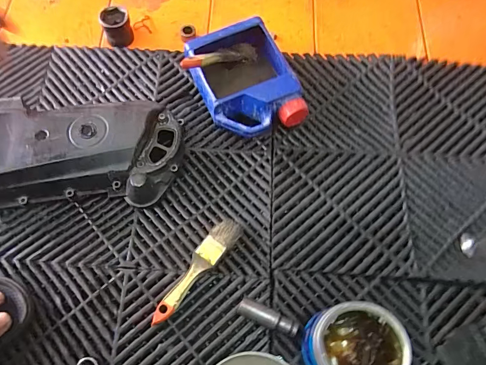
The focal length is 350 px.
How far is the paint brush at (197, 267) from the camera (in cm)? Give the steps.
Edge pixels: (238, 223), (150, 323)
True size parallel to the image plane ≈ 18.8 cm
Size in the image = √((238 - 150)² + (323 - 223)²) = 133 px
Distance = focal length × true size / size in the image = 350 × 18.8 / 133 = 49.5 cm
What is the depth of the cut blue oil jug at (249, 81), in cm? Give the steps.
Edge pixels: (230, 25), (288, 128)
True size parallel to the image plane ≈ 19.3 cm
Size in the image = √((288 - 230)² + (128 - 25)²) = 118 px
Distance = focal length × true size / size in the image = 350 × 19.3 / 118 = 57.2 cm
